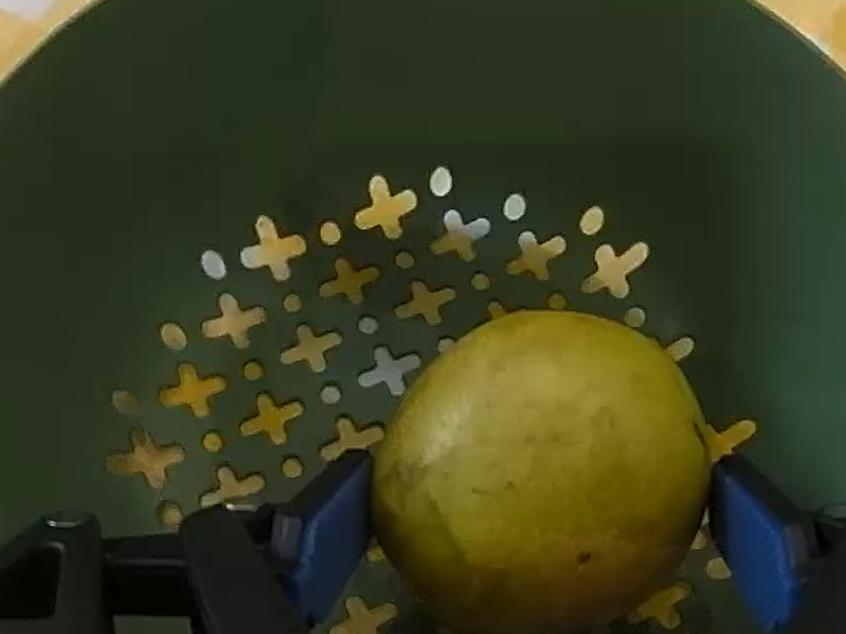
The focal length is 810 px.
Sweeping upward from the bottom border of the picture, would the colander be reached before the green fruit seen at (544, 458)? no
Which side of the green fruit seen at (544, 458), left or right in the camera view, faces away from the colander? right
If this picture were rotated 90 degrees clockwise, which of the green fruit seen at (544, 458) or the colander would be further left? the green fruit
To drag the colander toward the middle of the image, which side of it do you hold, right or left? right
